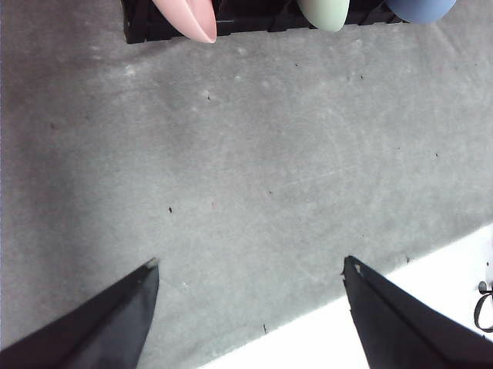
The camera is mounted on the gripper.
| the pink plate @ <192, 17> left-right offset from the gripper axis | left: 4.3cm |
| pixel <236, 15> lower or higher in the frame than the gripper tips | higher |
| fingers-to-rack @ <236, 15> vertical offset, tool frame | up: 10.8cm |
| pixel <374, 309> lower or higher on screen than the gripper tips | lower |
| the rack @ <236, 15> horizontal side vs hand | left |
